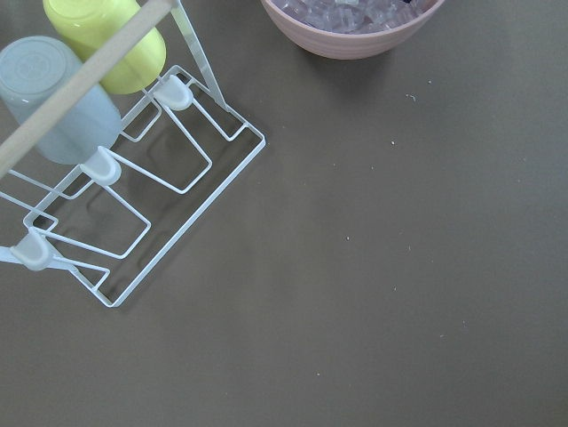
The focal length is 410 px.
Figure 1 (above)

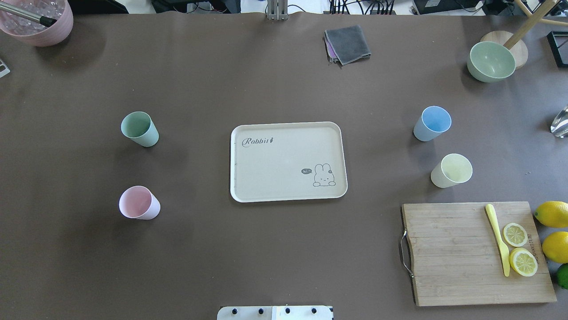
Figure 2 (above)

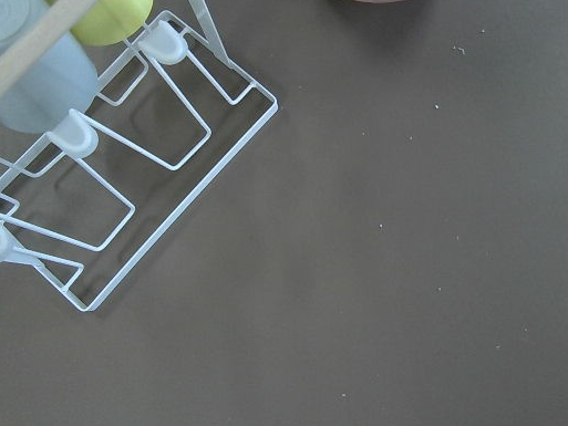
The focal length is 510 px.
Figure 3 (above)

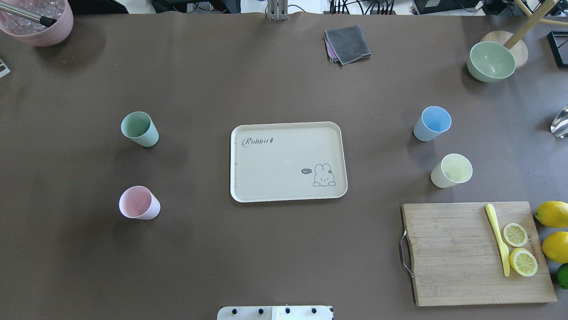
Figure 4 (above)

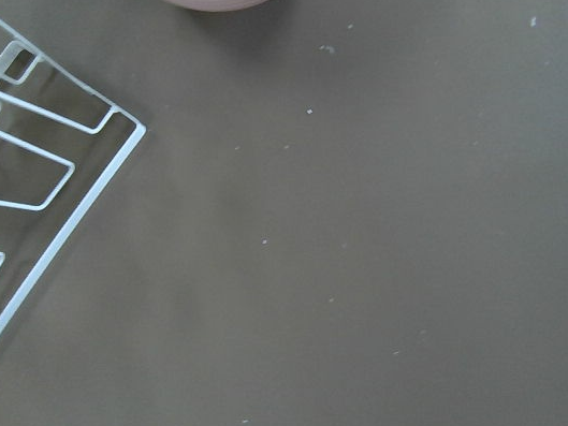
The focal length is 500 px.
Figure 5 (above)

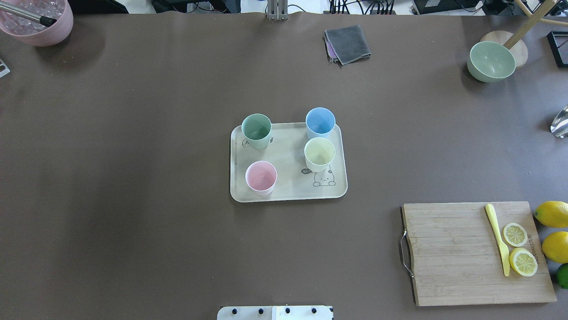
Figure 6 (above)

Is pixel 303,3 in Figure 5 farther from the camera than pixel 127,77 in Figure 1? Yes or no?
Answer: Yes.
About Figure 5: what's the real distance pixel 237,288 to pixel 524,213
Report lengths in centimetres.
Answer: Roughly 22.4 cm.
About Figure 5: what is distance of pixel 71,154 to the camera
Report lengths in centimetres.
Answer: Roughly 39.9 cm.
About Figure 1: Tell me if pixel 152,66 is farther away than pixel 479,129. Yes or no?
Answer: No.
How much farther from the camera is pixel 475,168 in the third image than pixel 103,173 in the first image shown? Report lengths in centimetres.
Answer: 14.3 cm.
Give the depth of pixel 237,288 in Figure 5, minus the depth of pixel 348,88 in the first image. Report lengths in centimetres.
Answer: -6.3 cm.
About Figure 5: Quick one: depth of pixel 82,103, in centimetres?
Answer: Roughly 40.4 cm.
